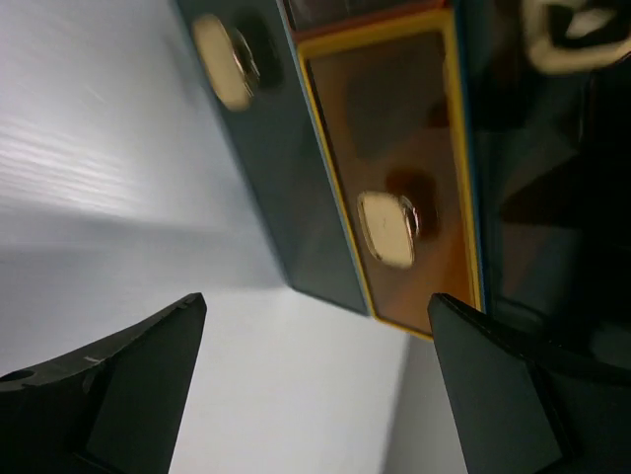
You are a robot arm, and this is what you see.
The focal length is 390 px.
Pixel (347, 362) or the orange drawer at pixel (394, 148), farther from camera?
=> Pixel (347, 362), I'd say.
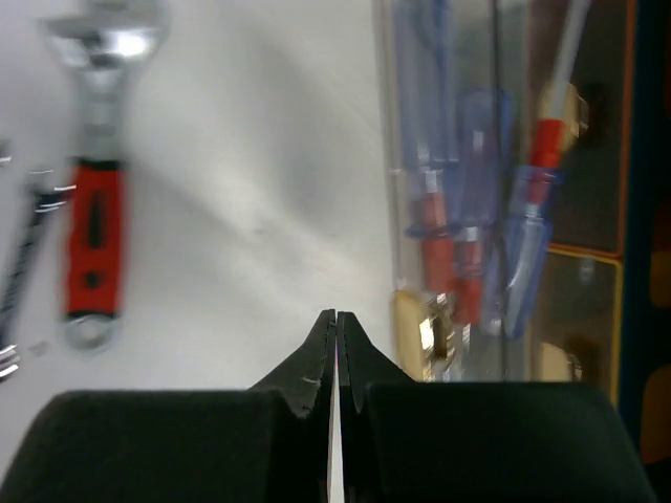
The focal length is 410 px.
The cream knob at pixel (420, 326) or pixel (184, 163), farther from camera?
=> Pixel (184, 163), I'd say.
